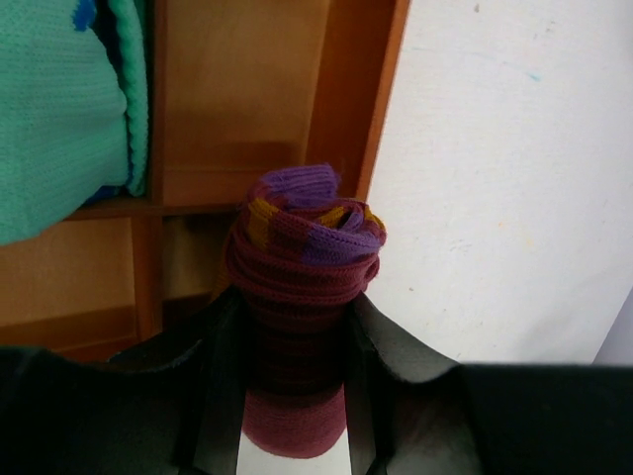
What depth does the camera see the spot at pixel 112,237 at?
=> 0.167 metres.
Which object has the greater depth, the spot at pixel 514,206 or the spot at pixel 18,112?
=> The spot at pixel 514,206.
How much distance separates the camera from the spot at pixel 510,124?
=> 0.291 metres.
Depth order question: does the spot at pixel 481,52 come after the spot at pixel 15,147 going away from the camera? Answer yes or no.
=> Yes.
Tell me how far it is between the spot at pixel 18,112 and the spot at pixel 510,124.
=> 0.304 metres.
